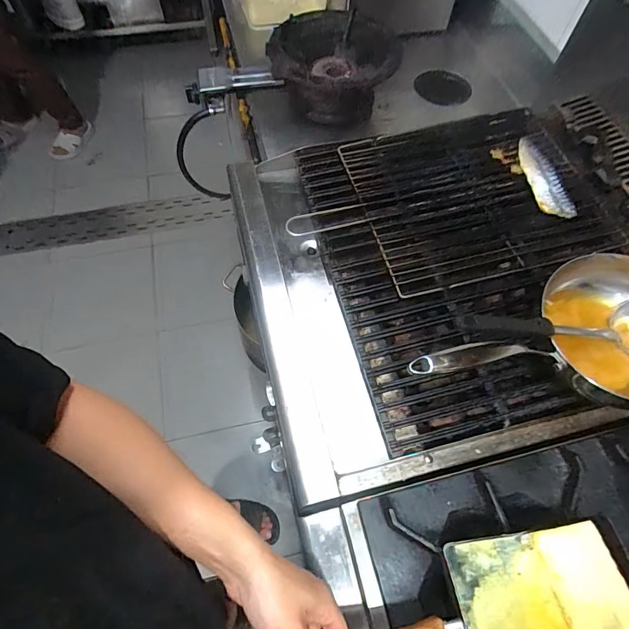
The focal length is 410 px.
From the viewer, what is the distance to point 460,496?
49.5 cm

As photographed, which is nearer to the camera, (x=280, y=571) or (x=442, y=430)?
(x=280, y=571)

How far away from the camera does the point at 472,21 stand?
120.3 cm

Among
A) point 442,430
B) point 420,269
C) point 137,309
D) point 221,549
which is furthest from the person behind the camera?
point 137,309

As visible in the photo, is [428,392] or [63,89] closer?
[428,392]

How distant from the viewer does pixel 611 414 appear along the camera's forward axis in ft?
1.890

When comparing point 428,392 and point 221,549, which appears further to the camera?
point 428,392

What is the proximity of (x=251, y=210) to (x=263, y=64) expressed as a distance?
0.486 metres

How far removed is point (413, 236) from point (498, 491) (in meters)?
0.379

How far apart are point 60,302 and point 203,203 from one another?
689 millimetres

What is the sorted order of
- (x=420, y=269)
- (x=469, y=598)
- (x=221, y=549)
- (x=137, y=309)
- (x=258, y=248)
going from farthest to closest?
(x=137, y=309), (x=258, y=248), (x=420, y=269), (x=469, y=598), (x=221, y=549)

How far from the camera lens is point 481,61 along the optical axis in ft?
4.059

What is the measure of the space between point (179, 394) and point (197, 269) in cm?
50.2

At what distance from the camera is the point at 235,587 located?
35.6 centimetres

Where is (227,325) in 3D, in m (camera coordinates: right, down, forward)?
(-0.319, 0.038, 1.481)

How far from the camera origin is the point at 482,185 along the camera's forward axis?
0.694 meters

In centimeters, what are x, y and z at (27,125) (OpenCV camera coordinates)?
(-127.3, -83.8, 180.3)

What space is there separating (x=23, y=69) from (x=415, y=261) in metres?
1.931

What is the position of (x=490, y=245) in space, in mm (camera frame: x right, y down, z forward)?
(273, -107, 632)

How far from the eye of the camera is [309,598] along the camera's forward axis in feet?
1.164

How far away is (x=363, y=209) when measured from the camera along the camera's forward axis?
26.73 inches

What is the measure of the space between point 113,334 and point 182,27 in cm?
163.2

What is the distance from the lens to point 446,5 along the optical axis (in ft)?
4.030
